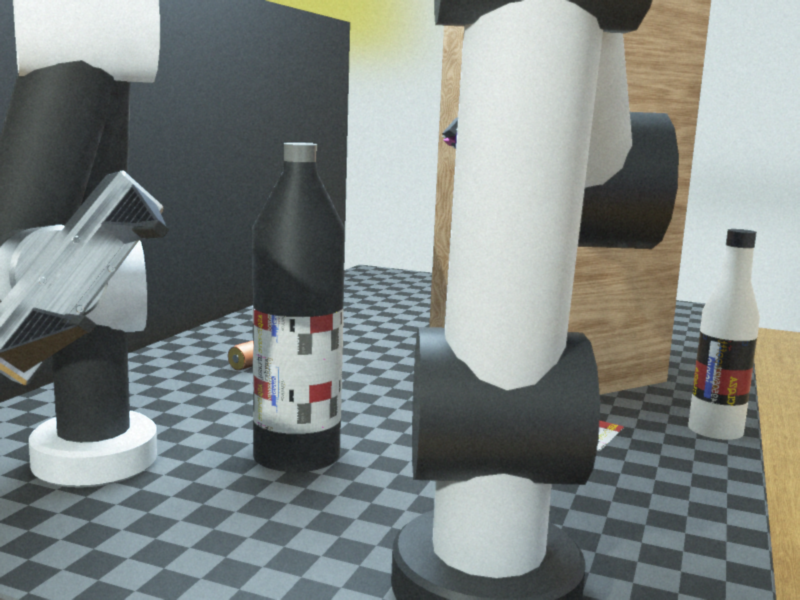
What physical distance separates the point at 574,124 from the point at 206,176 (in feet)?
3.149

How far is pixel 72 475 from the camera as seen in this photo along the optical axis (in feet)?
2.450

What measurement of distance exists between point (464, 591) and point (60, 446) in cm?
41.1

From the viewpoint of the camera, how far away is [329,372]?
31.30 inches

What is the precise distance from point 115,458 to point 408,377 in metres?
0.437

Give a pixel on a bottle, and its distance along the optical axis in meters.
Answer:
(298,320), 0.767 meters

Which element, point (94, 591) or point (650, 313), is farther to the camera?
point (650, 313)

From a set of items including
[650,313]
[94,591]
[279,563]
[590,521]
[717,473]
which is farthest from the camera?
[650,313]

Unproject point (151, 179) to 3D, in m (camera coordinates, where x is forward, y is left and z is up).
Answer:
(1.217, 0.365, 0.177)

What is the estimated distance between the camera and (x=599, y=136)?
565mm

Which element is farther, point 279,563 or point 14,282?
point 279,563

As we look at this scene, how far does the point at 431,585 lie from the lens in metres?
0.561

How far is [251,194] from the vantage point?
1.481 meters

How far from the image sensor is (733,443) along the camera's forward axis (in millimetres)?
916

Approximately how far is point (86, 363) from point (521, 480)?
0.418 m

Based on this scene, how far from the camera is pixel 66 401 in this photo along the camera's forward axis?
0.758 m

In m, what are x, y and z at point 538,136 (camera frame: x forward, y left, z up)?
(0.481, -0.080, 0.095)

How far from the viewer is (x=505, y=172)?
49.0 cm
